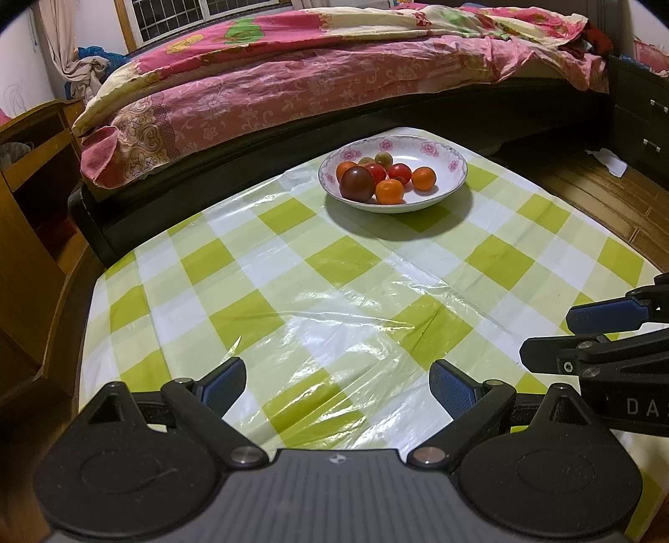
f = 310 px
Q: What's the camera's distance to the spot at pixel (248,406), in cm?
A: 21.1 centimeters
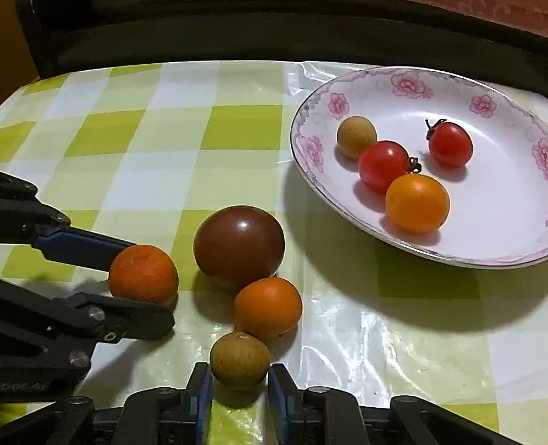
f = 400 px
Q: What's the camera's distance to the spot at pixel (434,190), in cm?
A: 19.0 centimeters
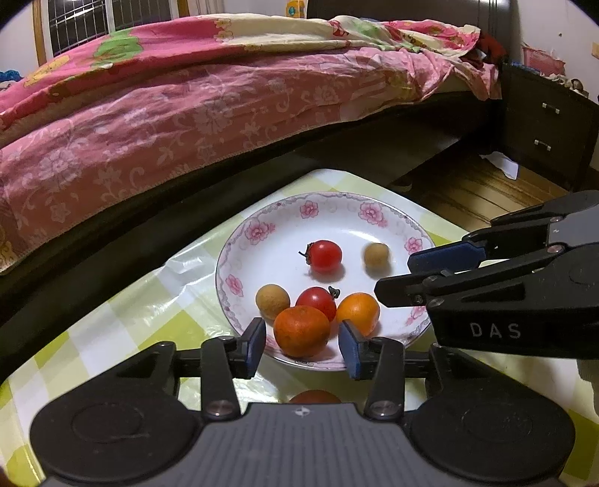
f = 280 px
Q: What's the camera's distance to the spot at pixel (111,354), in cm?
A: 19.0 centimeters
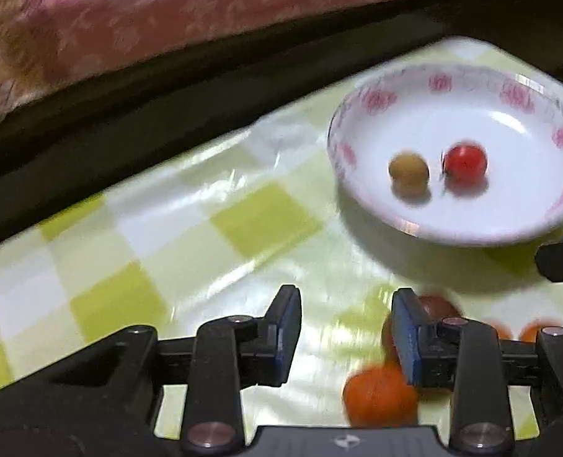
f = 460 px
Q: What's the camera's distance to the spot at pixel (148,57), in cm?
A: 31.8 centimeters
